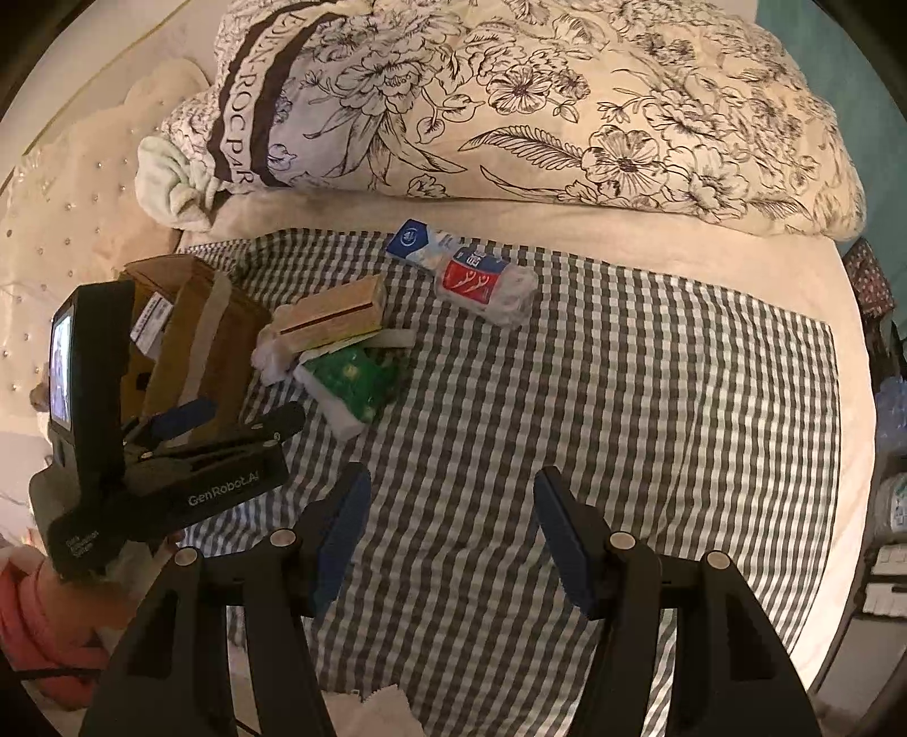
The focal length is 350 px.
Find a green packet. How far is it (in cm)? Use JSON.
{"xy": [363, 380], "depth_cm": 31.8}
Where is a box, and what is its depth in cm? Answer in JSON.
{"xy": [212, 326], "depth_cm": 30.8}
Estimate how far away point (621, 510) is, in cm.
25.4
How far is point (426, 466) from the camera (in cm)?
29.7
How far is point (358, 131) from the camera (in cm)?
31.6
